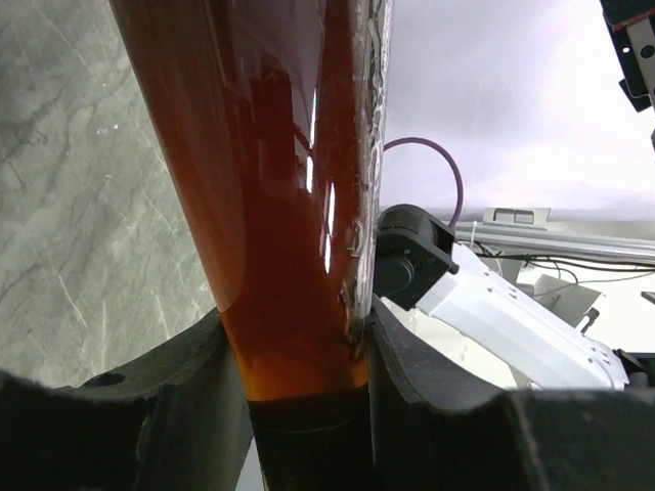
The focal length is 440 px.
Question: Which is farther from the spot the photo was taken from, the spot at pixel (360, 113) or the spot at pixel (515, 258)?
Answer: spot at pixel (515, 258)

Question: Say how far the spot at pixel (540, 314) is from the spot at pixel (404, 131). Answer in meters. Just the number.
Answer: 0.357

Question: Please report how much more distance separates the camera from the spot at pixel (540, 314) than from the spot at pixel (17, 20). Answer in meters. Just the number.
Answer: 0.225

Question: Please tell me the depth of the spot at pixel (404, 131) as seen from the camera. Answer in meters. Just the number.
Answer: 0.652

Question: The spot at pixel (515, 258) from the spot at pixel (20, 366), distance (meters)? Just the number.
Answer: 0.705

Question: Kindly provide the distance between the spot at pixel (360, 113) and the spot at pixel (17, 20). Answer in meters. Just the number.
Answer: 0.157

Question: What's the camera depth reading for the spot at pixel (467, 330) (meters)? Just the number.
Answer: 0.388

